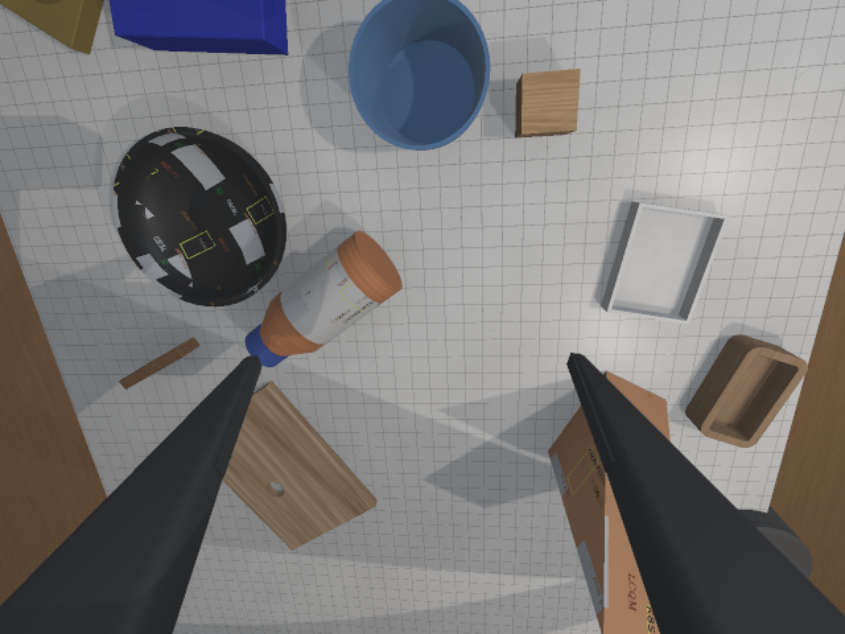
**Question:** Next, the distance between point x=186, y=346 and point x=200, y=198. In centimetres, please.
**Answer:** 11.1

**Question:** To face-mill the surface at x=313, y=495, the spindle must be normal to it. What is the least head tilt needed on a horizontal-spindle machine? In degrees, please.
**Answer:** 90

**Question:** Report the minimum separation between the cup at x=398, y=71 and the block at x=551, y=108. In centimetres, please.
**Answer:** 2.0

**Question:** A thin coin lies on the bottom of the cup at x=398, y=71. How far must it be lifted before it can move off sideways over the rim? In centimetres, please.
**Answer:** 5.7

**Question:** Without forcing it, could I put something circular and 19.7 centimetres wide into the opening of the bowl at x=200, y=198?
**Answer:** No

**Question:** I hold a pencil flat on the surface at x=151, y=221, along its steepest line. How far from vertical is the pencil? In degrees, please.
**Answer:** 48

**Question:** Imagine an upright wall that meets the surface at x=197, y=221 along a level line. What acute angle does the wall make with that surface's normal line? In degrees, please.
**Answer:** 1

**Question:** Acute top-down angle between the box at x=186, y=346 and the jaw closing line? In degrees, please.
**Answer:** 30

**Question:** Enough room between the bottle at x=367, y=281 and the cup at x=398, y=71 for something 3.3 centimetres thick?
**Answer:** Yes

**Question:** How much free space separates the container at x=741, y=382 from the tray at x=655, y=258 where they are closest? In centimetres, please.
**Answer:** 3.8

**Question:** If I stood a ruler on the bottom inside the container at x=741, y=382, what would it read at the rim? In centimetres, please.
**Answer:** 1.6

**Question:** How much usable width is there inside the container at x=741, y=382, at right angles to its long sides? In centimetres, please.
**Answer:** 3.0

